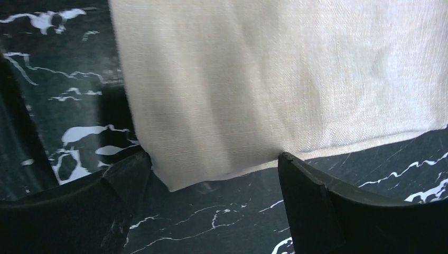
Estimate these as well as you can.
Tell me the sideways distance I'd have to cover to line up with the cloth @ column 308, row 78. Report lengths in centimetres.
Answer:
6.5 centimetres right
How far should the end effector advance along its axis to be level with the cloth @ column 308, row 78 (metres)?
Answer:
Approximately 0.041 metres
